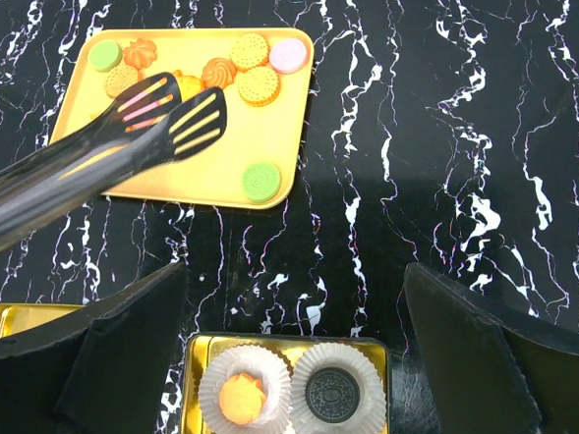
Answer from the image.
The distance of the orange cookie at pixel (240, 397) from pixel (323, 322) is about 10.0 cm.
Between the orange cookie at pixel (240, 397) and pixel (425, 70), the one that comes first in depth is the orange cookie at pixel (240, 397).
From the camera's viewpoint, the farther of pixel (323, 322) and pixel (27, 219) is pixel (323, 322).
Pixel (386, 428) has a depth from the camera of 31.2 cm.
